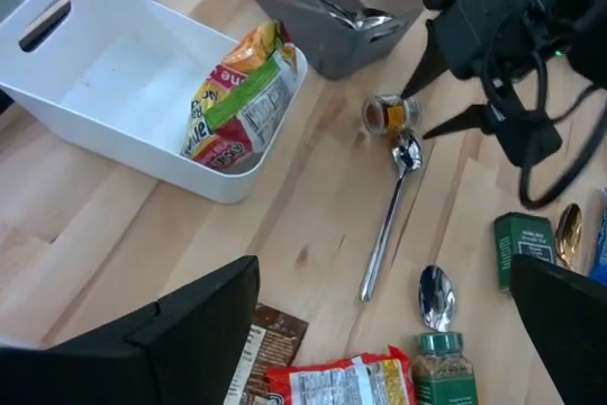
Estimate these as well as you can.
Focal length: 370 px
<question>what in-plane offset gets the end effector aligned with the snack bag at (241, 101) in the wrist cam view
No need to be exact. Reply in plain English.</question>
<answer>The end effector points straight at the snack bag at (241, 101) after shifting 87 mm left and 37 mm up.</answer>
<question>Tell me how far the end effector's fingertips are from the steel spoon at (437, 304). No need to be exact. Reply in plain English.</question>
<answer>Measured from the fingertips, the steel spoon at (437, 304) is 256 mm away.</answer>
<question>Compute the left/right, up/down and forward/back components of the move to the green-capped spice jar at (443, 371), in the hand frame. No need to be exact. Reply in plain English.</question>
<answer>To land the fingertips on the green-capped spice jar at (443, 371), translate the gripper 64 mm right, 175 mm down and 138 mm forward.</answer>
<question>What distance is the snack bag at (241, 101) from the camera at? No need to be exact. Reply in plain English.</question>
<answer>The camera is separated from the snack bag at (241, 101) by 250 mm.</answer>
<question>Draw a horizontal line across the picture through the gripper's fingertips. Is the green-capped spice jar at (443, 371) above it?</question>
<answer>No.</answer>
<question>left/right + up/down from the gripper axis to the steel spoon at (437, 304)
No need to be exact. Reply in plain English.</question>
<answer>In the tool frame, pointing the fingers straight at the steel spoon at (437, 304) calls for a shift of 70 mm right and 149 mm down.</answer>
